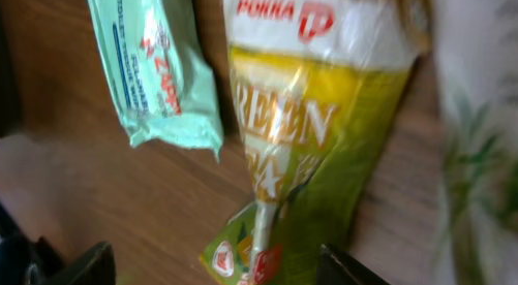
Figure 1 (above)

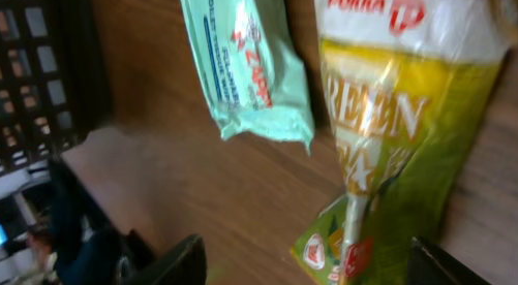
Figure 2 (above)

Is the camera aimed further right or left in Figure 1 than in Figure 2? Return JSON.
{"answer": "right"}
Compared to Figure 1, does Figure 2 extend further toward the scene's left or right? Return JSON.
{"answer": "left"}
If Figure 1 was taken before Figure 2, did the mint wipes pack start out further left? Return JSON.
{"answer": "yes"}
